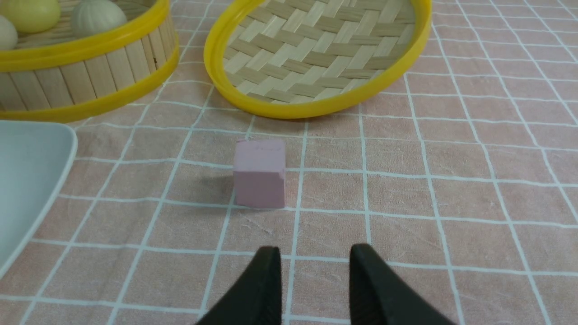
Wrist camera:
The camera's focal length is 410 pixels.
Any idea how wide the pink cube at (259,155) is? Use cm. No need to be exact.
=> 3 centimeters
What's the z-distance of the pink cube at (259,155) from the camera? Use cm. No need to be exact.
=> 27 centimeters
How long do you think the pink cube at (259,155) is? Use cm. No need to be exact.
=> 5 centimeters
